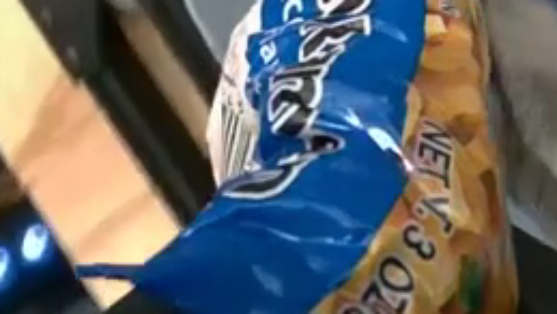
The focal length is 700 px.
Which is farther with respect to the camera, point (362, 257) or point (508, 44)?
point (508, 44)

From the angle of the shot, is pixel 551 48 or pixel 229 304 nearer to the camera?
pixel 229 304

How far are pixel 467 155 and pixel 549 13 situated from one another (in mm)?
47

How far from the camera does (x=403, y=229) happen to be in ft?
0.231

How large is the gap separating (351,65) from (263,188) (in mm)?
20

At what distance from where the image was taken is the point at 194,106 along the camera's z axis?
0.293 meters

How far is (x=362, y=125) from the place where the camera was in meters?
0.077

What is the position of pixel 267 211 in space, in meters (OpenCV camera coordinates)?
(-0.001, 0.005, 0.070)

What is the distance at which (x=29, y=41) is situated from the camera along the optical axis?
34.5 centimetres

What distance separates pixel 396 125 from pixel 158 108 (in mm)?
233

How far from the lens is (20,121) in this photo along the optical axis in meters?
0.376

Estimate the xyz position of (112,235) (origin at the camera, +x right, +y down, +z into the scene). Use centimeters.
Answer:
(-8.3, 3.9, 35.7)

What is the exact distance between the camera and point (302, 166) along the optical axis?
7.4cm

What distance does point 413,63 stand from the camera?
0.082 metres

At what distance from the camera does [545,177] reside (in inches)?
4.97

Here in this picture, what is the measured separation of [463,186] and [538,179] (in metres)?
0.057

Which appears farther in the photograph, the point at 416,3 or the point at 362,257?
the point at 416,3

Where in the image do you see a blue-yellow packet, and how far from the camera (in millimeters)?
[345,168], 73 millimeters
